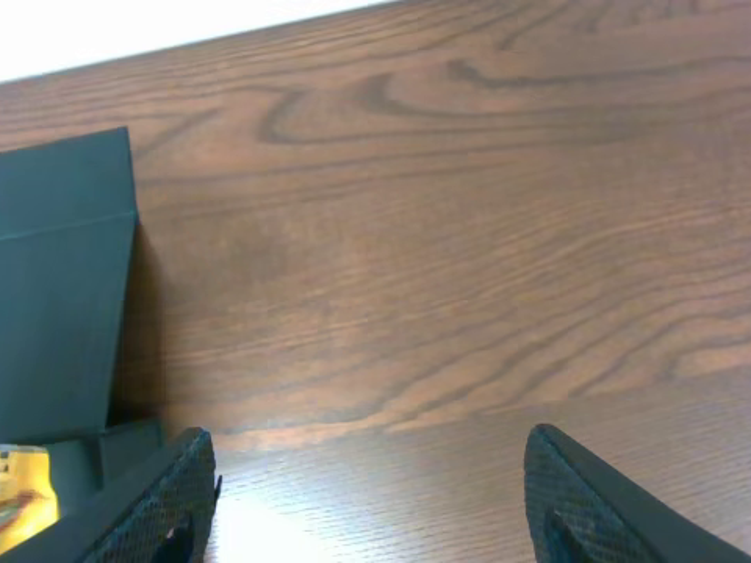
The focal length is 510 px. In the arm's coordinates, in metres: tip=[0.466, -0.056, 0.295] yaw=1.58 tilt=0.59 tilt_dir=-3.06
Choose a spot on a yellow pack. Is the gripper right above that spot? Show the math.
Yellow pack: at (0, 502)
Spot straight below the gripper: (385, 385)
Error right in the image ≈ -0.237 m
Error up in the image ≈ -0.070 m
Image right, in the arm's axes = (cos(yaw), sin(yaw)) = (cos(1.58), sin(1.58)) = (-0.009, 1.000)
Image up, in the arm's axes = (-sin(yaw), cos(yaw)) = (-1.000, -0.009)
Move = error right × image right + error up × image up = -0.237 × (-0.009, 1.000) + (-0.070) × (-1.000, -0.009) = (0.072, -0.236) m
New position = tip + move = (0.466, -0.056) + (0.072, -0.236) = (0.538, -0.292) m
Length of the move = √(0.072² + (-0.236)²) = 0.247 m
Lined up (within 0.02 m)? 0.247 ≥ 0.02, so no
